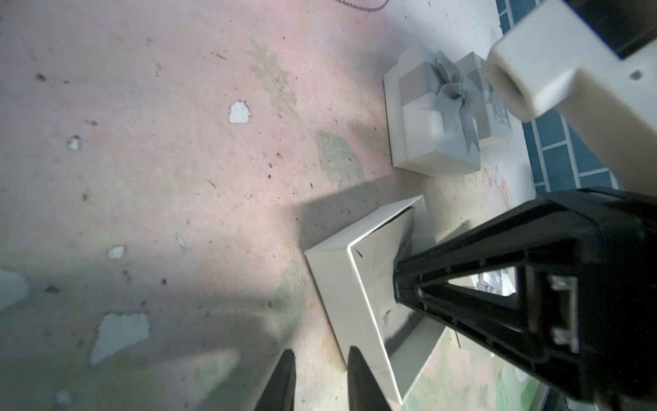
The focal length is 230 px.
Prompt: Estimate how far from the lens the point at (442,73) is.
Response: 0.154 m.

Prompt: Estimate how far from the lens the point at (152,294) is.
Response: 0.079 m.

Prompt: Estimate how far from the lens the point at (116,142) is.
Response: 0.079 m.

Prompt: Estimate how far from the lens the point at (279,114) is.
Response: 0.118 m.

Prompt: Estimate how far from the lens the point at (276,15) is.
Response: 0.126 m.

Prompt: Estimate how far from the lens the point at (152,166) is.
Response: 0.084 m.

